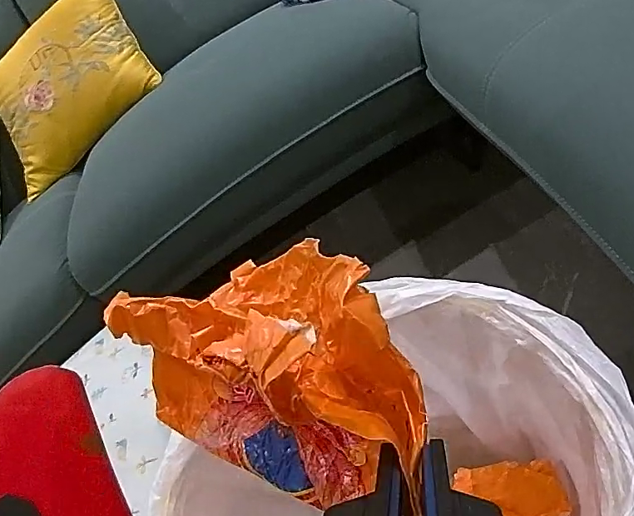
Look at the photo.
Operator: I'm trying to figure out how much farther back pixel x=401, y=209 is than pixel x=276, y=352. Any idea?
(A) 312.2 centimetres (B) 48.7 centimetres (C) 168.0 centimetres (D) 90.5 centimetres
Robot: (D) 90.5 centimetres
Operator: Is pixel x=577, y=201 less than 30 centimetres away from where the picture was taken?
(A) Yes (B) No
Robot: (B) No
Operator: What distance is pixel x=606, y=231 from the camera at?
(A) 26.9 centimetres (B) 41.8 centimetres
Robot: (B) 41.8 centimetres
Operator: Which one's nearer, pixel x=159, y=506 or pixel x=64, y=424?
(A) pixel x=159, y=506 (B) pixel x=64, y=424
Robot: (B) pixel x=64, y=424
Operator: How far do you reckon pixel x=61, y=438 is from pixel x=276, y=352?
(A) 15.5 centimetres (B) 7.6 centimetres
Robot: (B) 7.6 centimetres
Operator: How much distance lies between pixel x=64, y=424 and pixel x=159, y=506, point to point?
(A) 15.0 centimetres (B) 42.7 centimetres (C) 8.9 centimetres (D) 25.3 centimetres
Robot: (A) 15.0 centimetres
Operator: What depth would a depth sensor at the camera report for pixel x=61, y=438?
(A) 4.3 centimetres (B) 7.8 centimetres (C) 25.8 centimetres (D) 14.1 centimetres
Robot: (D) 14.1 centimetres
